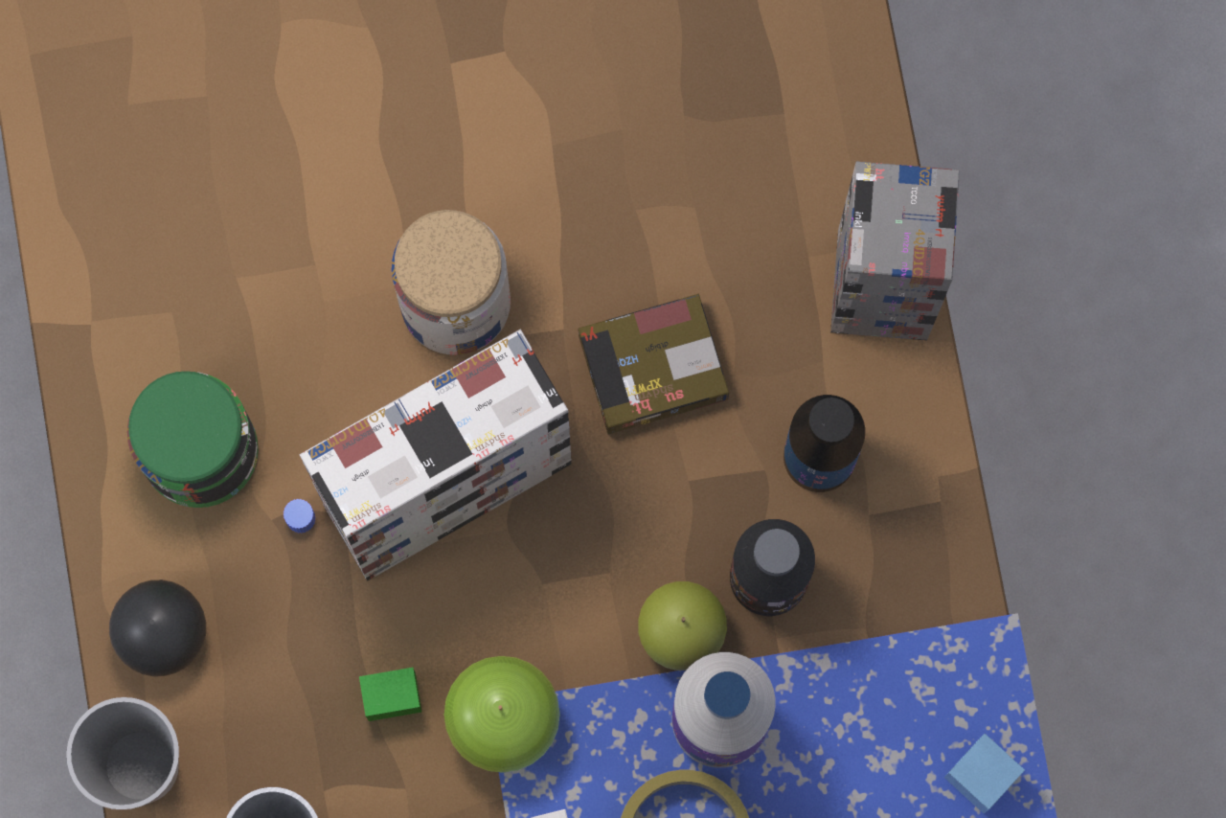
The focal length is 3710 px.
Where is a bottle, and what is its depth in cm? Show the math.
Position in the image: (722, 710)
Edges: (675, 694), (769, 725)
Size in pixels = √((769 - 675)² + (725 - 694)²) = 99 px
Actual size ≈ 6.5 cm
Depth = focal length · actual size / size in pixels = 3710 · 6.5 / 99 = 243.6 cm
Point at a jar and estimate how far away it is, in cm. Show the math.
Position in the image: (451, 282)
Edges: (396, 290), (507, 274)
Size in pixels = √((507 - 396)² + (290 - 274)²) = 112 px
Actual size ≈ 7.6 cm
Depth = focal length · actual size / size in pixels = 3710 · 7.6 / 112 = 251.8 cm
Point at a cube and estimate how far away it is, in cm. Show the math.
Position in the image: (984, 773)
Edges: (964, 795), (1004, 752)
Size in pixels = √((1004 - 964)² + (795 - 752)²) = 59 px
Actual size ≈ 4.0 cm
Depth = focal length · actual size / size in pixels = 3710 · 4.0 / 59 = 251.5 cm
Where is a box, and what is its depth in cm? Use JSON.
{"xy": [895, 250], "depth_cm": 243.7}
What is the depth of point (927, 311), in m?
2.535
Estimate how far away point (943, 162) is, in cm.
352.4
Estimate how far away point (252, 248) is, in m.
2.640
